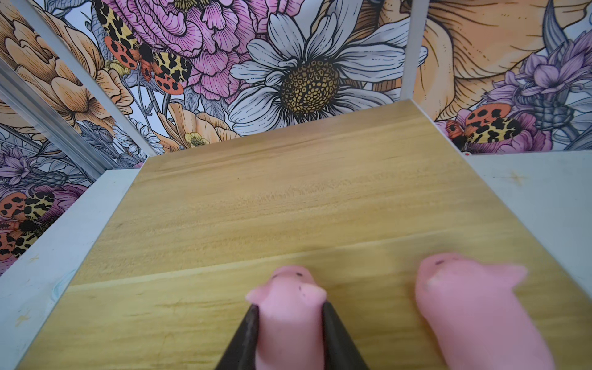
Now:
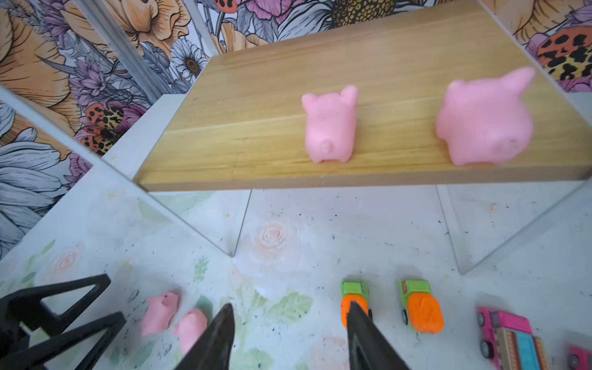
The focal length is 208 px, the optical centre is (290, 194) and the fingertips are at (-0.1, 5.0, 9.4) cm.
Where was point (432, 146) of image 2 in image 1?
[416, 329]
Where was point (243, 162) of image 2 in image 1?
[171, 356]
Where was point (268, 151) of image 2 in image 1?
[207, 332]
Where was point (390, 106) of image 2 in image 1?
[355, 250]
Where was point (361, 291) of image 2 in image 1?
out of view
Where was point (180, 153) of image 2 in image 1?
[83, 334]
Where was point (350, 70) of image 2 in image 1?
[303, 189]
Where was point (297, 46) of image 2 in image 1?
[244, 150]
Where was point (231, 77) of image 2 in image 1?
[167, 191]
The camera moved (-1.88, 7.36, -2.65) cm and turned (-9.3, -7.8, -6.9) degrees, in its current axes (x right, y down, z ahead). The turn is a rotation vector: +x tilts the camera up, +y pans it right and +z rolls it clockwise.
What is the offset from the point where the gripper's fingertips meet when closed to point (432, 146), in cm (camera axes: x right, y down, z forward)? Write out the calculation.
Match in image 1: (416, 329)
Lens distortion: small
With the camera's turn undone = (416, 329) rotated by (9.3, 7.8, 6.9) degrees = (428, 310)
Shift in y = 310 − 146 = 164 px
Pixels from centre = 310 − 194 = 116 px
Depth = (focal length × move down − pixels from centre × move ahead) ÷ shift = (208 × 7.36 − 116 × (-2.65)) ÷ 164 = (1530.88 − (-307.4)) ÷ 164 = 1838.28 ÷ 164 = 11.2 cm
Right of the camera = (x − centre x) × depth ÷ focal length = (432 − 290) × 11.2 ÷ 208 = 7.6 cm
Down from the camera = (y − centre y) × depth ÷ focal length = (146 − 194) × 11.2 ÷ 208 = -2.6 cm
From the fingertips = (right, down, depth) − fingertips = (7.6, -2.6, 11.2) − (-0.1, 5.0, 9.4) = (7.7, -7.6, 1.8) cm
Would the fingertips close on that exact spot? no
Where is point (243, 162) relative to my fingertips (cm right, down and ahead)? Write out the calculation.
Match in image 1: (171, 356)
Lens distortion: small
With the camera's turn undone = (171, 356) rotated by (9.3, 7.8, 6.9) degrees = (201, 288)
Shift in y = 288 − 162 = 126 px
Pixels from centre = 288 − 194 = 94 px
Depth = (focal length × move down − pixels from centre × move ahead) ÷ shift = (208 × 7.36 − 94 × (-2.65)) ÷ 126 = (1530.88 − (-249.1)) ÷ 126 = 1779.98 ÷ 126 = 14.1 cm
Right of the camera = (x − centre x) × depth ÷ focal length = (243 − 290) × 14.1 ÷ 208 = -3.2 cm
Down from the camera = (y − centre y) × depth ÷ focal length = (162 − 194) × 14.1 ÷ 208 = -2.2 cm
From the fingertips = (right, down, depth) − fingertips = (-3.2, -2.2, 14.1) − (-0.1, 5.0, 9.4) = (-3.1, -7.2, 4.7) cm
Would the fingertips close on that exact spot? no
